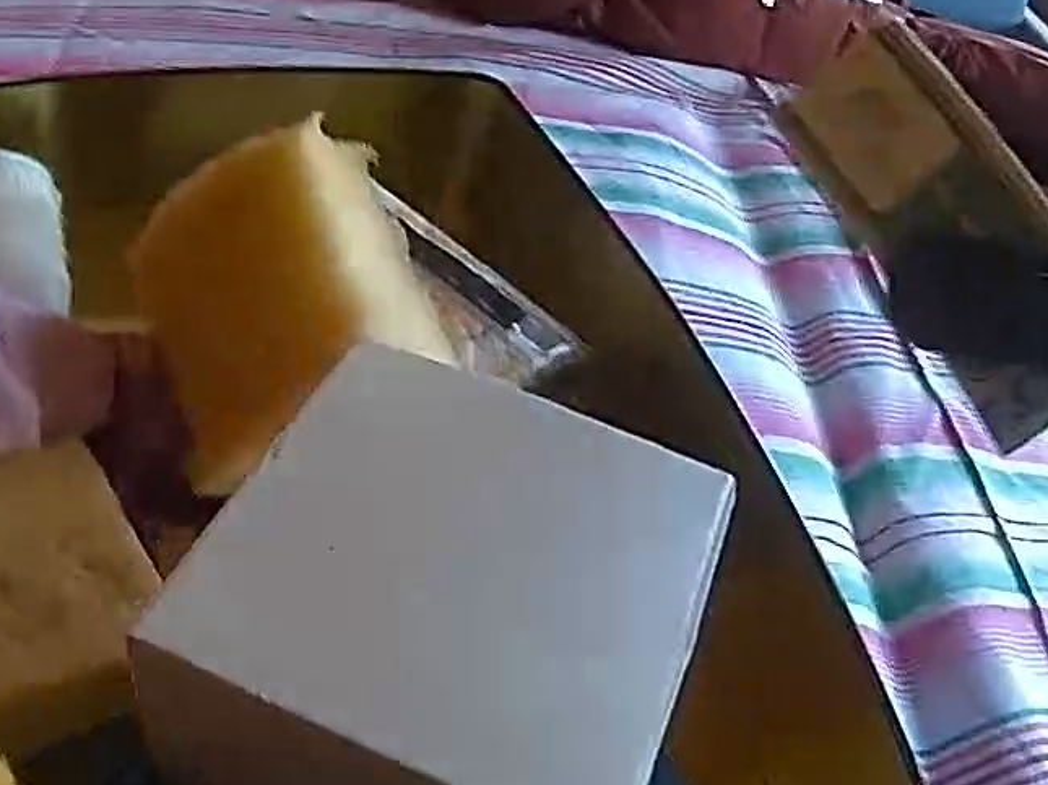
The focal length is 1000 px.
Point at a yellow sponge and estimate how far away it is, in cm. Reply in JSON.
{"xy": [268, 262], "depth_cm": 20.7}
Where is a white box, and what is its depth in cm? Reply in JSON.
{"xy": [413, 665], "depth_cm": 9.0}
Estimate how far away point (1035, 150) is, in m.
0.522
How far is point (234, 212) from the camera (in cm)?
21.1
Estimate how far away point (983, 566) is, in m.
0.281
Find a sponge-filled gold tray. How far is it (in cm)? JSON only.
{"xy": [783, 732], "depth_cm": 20.8}
